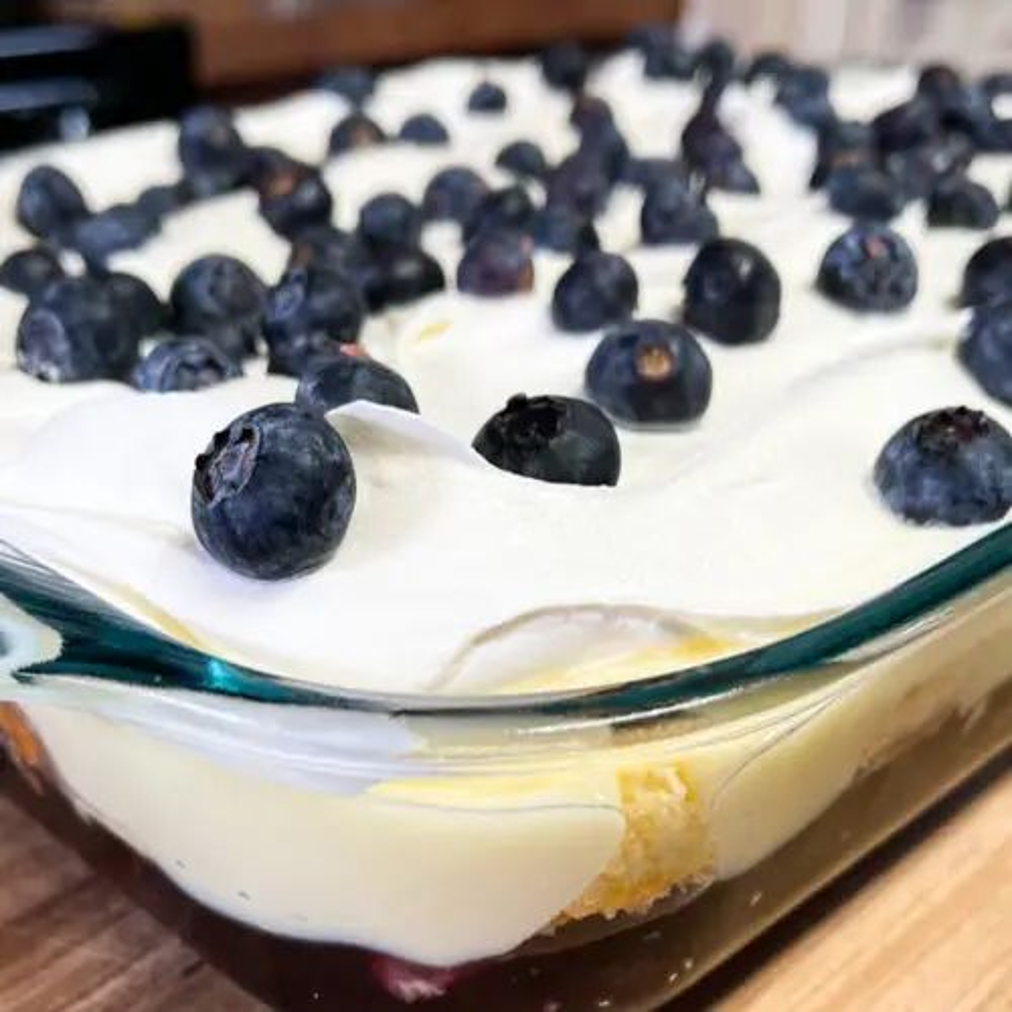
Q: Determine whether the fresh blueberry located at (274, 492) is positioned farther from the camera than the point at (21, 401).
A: no
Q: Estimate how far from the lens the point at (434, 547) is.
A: 0.213 metres
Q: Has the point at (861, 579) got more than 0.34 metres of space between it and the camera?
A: no
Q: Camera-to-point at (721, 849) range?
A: 0.210 metres
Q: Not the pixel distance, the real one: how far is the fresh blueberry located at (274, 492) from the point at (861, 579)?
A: 0.055 metres
